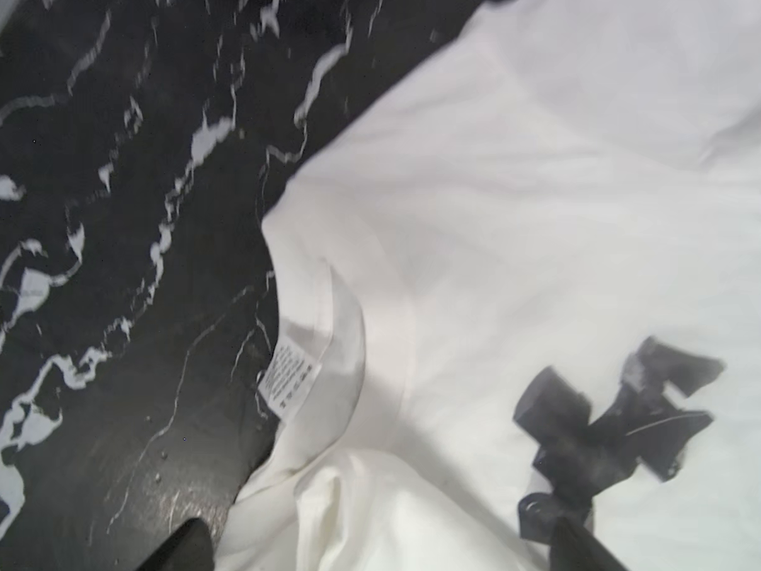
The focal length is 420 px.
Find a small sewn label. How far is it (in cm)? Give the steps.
Location: (292, 371)
Endpoints: (267, 370), (309, 390)
Apparent size = √((309 - 267)² + (390 - 370)²) = 47 px
Actual size ≈ 2.3 cm
Distance = focal length · actual size / apparent size = 420 · 2.3 / 47 = 20.6 cm
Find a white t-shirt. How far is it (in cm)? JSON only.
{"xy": [574, 198], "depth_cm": 24.6}
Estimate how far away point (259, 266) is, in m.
0.222
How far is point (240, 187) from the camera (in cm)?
22.2
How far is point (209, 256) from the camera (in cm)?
21.8
